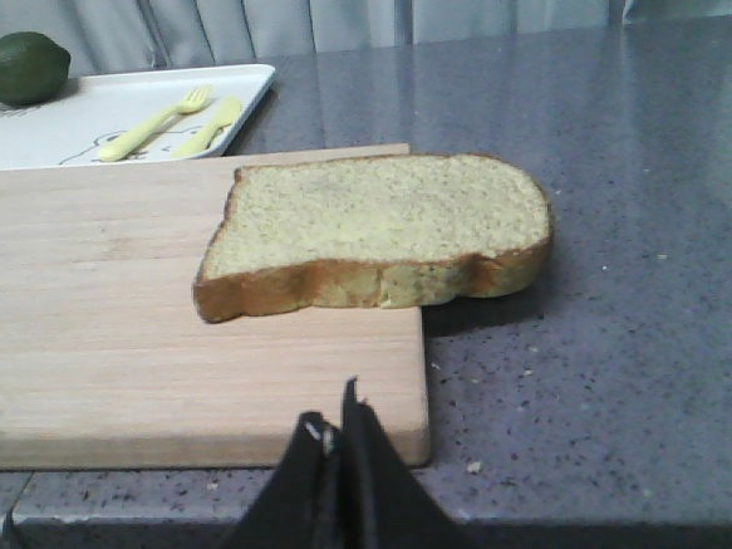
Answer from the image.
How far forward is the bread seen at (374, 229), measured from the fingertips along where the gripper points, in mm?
148 mm

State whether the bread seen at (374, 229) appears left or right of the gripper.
right

